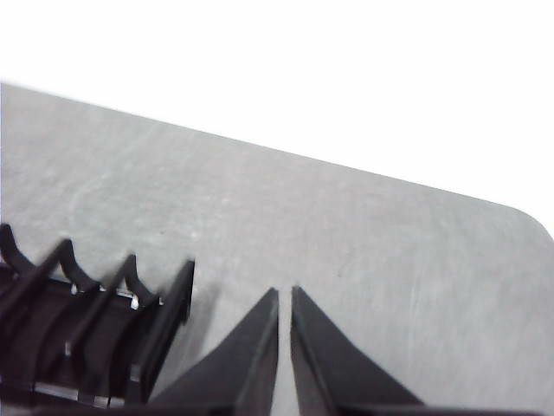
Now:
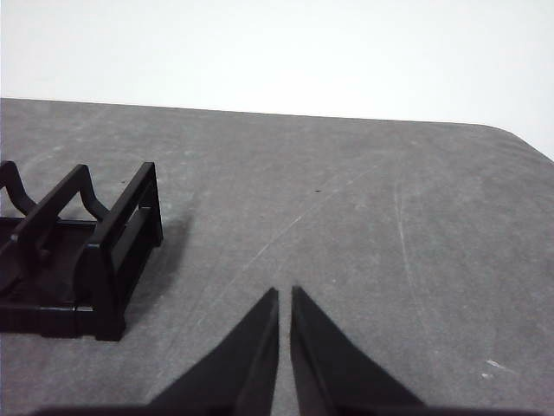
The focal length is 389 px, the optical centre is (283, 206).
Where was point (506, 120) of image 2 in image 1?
[541, 208]
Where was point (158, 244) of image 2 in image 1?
[185, 323]
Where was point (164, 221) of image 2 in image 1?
[193, 294]
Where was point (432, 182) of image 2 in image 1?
[451, 282]
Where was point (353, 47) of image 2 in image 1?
[404, 114]
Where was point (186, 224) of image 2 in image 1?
[212, 301]
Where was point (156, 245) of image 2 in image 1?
[182, 324]
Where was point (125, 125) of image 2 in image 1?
[170, 152]
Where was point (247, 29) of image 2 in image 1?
[303, 79]
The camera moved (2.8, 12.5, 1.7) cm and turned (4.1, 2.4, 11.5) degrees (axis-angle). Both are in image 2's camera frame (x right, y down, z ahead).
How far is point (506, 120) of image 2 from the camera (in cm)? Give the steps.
In image 1: (541, 208)
Lens distortion: small
Without the rotation = (541, 208) rotated by (-4.1, -2.4, -11.5) degrees = (516, 187)
Parallax in y = 187 − 120 = 67 px
Pixels from centre = 187 − 206 = -19 px
Depth = (focal length × move down − pixels from centre × move ahead) / parallax = (389 × 12.5 − (-19) × 1.7) / 67 = (4862.5 − (-32.3)) / 67 = 4894.8 / 67 = 73.1 cm
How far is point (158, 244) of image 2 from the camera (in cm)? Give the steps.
In image 1: (185, 323)
Lens distortion: small
Without the rotation = (185, 323) rotated by (-4.1, -2.4, -11.5) degrees = (194, 375)
Parallax in y = 375 − 244 = 131 px
Pixels from centre = 375 − 206 = 169 px
Depth = (focal length × move down − pixels from centre × move ahead) / parallax = (389 × 12.5 − 169 × 1.7) / 131 = (4862.5 − 287.3) / 131 = 4575.2 / 131 = 34.9 cm
